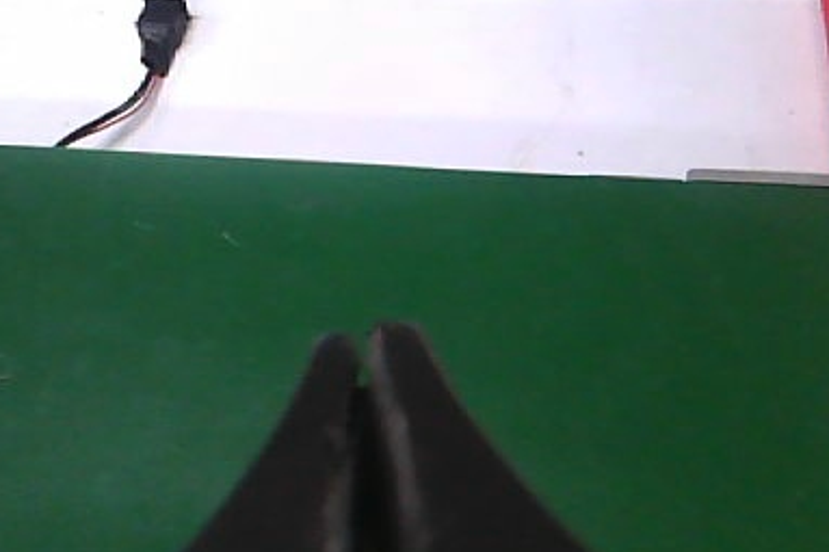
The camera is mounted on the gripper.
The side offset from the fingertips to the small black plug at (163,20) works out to 97 millimeters left.
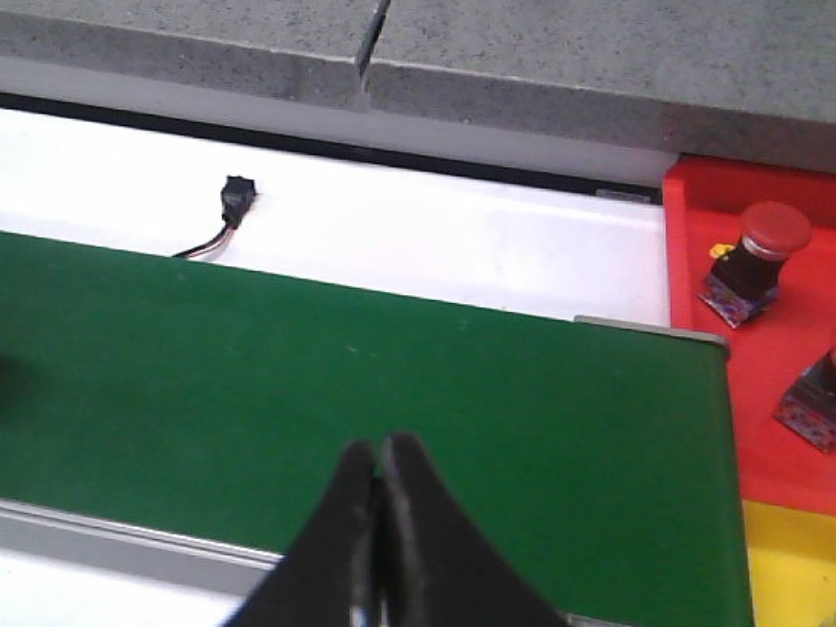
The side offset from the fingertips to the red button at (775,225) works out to 218 millimeters right.
